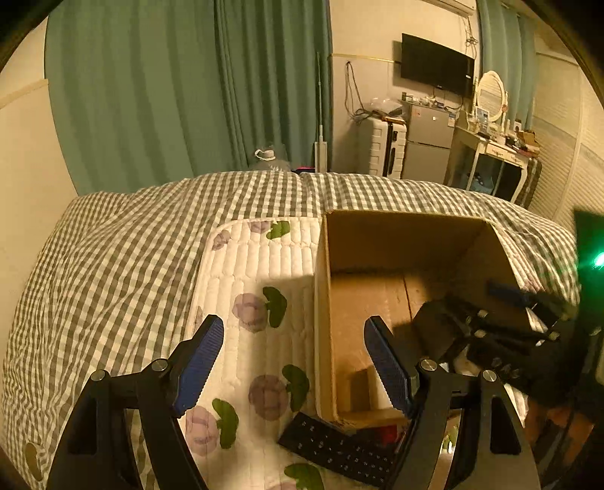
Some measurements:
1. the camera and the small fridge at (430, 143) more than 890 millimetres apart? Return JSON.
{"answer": true}
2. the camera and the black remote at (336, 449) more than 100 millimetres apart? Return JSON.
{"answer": true}
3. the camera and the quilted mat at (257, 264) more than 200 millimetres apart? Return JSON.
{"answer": true}
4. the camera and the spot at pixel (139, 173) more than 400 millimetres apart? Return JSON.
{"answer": true}
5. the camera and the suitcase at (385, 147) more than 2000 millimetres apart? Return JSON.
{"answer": false}
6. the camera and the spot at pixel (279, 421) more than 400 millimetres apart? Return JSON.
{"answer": false}
